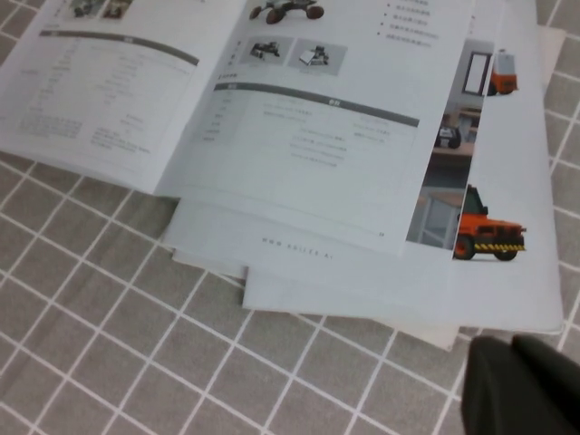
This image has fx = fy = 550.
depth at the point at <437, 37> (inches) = 18
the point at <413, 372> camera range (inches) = 15
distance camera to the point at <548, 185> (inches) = 16
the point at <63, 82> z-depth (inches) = 19
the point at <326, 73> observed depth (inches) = 18
